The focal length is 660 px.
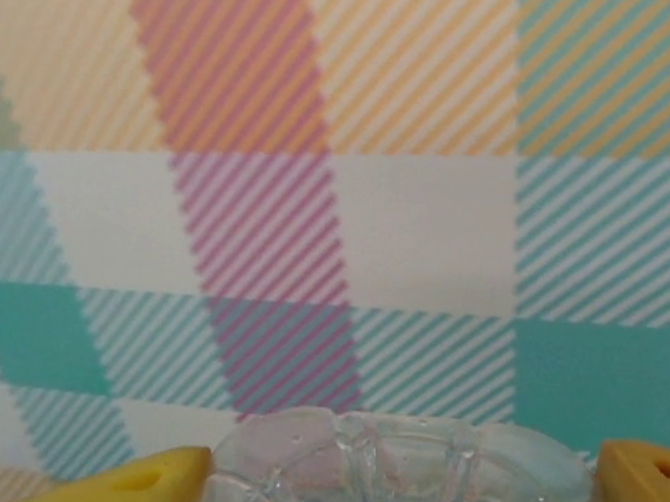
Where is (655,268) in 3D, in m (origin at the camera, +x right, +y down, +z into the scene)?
(0.148, 0.008, 0.288)

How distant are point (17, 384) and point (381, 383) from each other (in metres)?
0.266

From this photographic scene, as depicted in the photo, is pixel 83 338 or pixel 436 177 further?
pixel 83 338

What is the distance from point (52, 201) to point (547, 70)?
27.6 centimetres

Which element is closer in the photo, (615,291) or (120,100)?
(615,291)

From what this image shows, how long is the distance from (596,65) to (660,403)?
18.0cm

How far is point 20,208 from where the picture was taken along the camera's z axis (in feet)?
1.278

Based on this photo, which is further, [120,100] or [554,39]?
[120,100]

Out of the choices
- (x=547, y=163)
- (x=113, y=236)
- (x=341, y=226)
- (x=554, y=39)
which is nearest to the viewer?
(x=554, y=39)

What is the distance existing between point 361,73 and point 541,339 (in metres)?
0.160

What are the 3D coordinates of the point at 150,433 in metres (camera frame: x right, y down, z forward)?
(-0.124, 0.123, 0.458)

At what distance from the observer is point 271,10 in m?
0.286

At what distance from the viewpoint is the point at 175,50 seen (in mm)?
310

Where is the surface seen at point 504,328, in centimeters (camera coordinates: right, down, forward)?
(8.7, 4.0, 33.0)

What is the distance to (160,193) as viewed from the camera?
0.353 metres

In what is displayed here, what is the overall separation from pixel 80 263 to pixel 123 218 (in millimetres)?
50

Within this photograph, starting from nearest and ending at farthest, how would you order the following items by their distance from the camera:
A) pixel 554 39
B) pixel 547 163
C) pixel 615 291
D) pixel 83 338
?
pixel 554 39, pixel 547 163, pixel 615 291, pixel 83 338

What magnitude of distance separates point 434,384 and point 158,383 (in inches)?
7.11

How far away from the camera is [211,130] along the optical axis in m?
0.325

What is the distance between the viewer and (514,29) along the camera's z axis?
0.843 feet

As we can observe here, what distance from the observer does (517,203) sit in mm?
294

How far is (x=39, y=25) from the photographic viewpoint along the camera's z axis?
0.326 metres

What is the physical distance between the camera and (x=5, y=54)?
1.116ft
